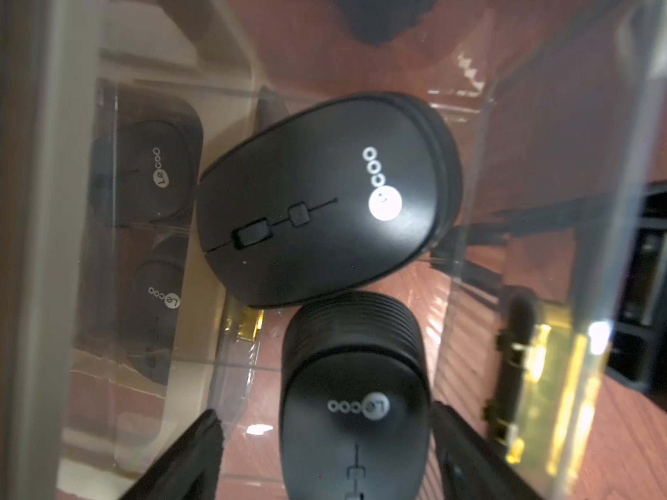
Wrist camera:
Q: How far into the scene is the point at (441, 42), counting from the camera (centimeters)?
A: ~18.7 centimeters
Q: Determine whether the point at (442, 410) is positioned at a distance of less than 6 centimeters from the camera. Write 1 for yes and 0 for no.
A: 0
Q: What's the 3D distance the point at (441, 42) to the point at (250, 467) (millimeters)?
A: ~328 millimeters
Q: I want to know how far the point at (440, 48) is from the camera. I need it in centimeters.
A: ~18.7 centimeters
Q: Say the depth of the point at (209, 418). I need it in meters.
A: ~0.084 meters
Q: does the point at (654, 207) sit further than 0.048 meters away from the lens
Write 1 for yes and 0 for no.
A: 1
